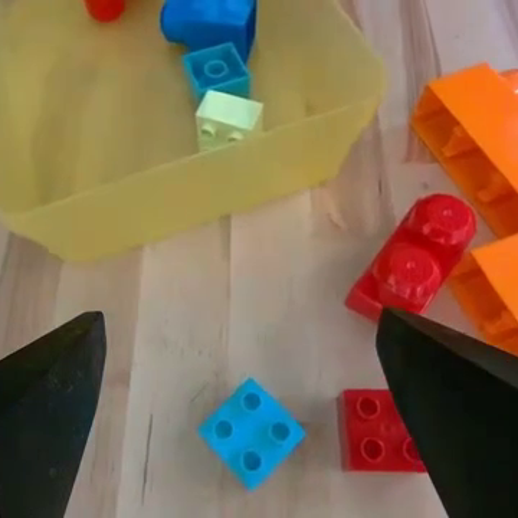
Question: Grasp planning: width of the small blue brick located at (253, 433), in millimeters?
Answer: around 31 mm

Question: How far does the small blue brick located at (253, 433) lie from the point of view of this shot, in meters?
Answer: around 0.187 m

